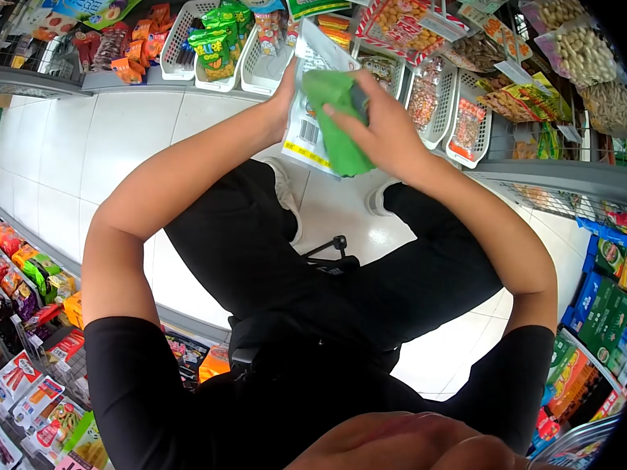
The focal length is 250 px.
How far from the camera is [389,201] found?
25.47 inches

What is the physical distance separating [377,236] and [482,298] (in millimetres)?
517

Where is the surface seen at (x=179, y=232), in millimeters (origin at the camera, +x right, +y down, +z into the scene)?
(-195, -3, 327)

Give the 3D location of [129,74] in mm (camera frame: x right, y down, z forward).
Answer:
(-539, -502, 483)

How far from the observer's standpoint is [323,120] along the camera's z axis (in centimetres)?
26.9

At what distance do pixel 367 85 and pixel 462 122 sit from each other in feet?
1.81

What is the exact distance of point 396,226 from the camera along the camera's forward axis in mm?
842

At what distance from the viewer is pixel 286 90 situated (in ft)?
0.84

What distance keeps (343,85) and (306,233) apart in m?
0.62

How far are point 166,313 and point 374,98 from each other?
925mm

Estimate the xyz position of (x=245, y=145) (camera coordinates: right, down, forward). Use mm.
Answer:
(-76, -103, 265)

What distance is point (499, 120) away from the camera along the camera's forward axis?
1.952 feet

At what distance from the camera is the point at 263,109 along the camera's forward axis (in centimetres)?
26.6

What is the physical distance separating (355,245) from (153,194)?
0.67 meters

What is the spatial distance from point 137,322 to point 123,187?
0.14 m

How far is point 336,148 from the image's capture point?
0.962 feet

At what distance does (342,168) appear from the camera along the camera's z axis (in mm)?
305

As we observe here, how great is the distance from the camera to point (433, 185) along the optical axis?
0.790ft
